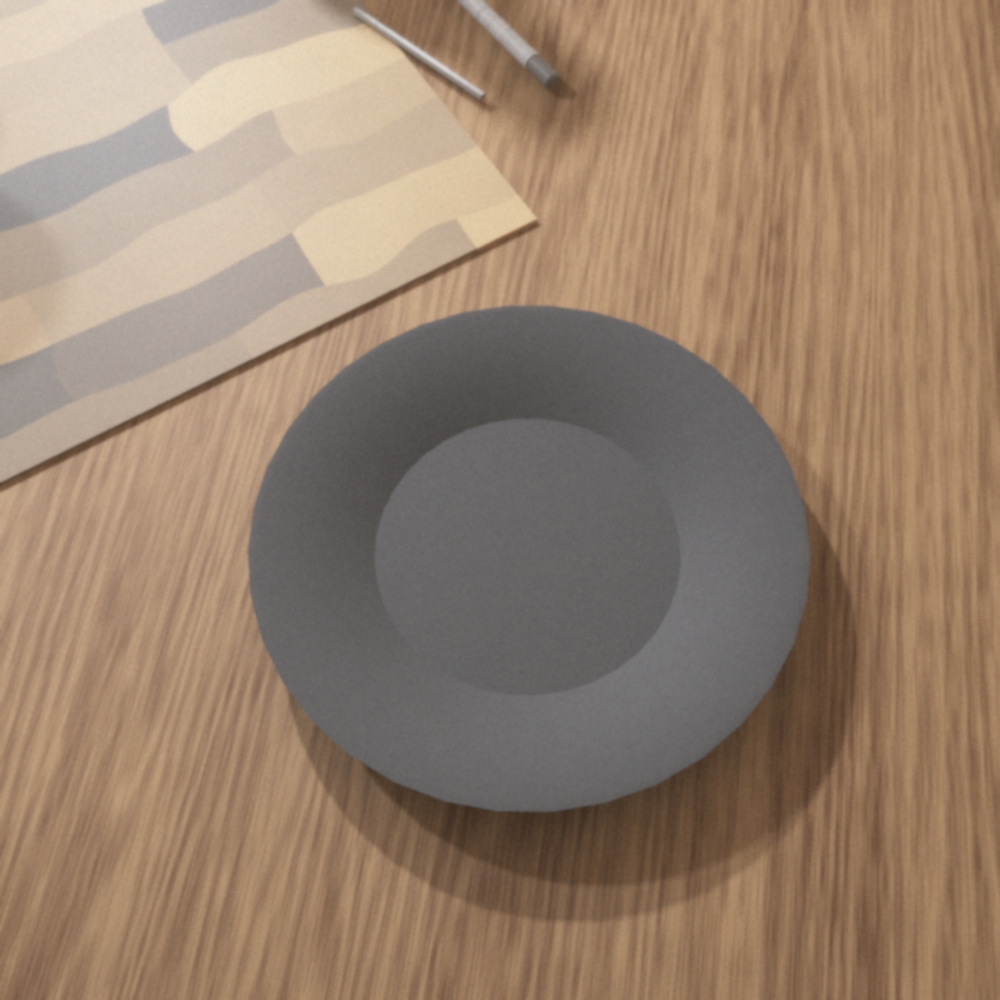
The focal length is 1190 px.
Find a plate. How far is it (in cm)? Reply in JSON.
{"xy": [528, 558], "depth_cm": 36.3}
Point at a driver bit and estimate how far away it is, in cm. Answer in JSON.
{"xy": [419, 54], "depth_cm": 46.4}
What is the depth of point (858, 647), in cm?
35.0
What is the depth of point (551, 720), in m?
0.334
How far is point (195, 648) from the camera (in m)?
0.357
